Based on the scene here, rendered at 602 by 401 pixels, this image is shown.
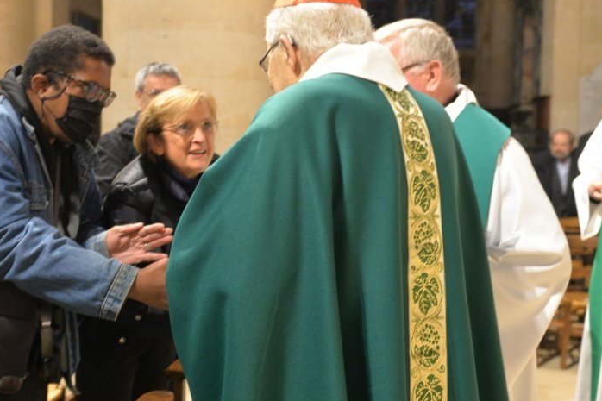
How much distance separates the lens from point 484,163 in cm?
269

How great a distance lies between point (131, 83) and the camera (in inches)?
235

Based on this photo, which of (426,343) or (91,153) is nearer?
(426,343)

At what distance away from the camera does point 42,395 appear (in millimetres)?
2334

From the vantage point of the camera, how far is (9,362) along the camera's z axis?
2.07 meters

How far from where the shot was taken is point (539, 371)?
252 inches

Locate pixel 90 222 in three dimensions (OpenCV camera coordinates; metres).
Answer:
(-0.67, 0.07, 2.61)

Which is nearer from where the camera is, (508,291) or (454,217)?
(454,217)

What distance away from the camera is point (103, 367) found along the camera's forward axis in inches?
114

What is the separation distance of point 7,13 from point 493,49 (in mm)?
12044

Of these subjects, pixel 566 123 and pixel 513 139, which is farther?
pixel 566 123

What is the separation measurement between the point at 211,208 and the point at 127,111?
15.0 ft

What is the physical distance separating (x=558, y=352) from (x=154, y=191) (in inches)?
187

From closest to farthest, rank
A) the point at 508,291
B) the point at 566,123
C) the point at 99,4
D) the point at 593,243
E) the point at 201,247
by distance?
the point at 201,247, the point at 508,291, the point at 593,243, the point at 566,123, the point at 99,4

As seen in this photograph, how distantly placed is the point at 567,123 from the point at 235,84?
7.02 meters

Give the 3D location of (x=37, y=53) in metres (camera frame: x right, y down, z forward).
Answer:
(-0.73, -0.41, 2.23)

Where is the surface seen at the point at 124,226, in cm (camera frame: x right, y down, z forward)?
(-50, 7, 232)

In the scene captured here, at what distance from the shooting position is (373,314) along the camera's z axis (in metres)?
1.66

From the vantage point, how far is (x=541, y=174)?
890 centimetres

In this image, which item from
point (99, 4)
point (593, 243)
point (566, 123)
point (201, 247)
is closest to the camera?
point (201, 247)

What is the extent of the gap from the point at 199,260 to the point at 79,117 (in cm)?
77

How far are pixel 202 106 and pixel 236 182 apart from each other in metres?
1.37

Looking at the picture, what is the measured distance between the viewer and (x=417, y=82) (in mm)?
2688
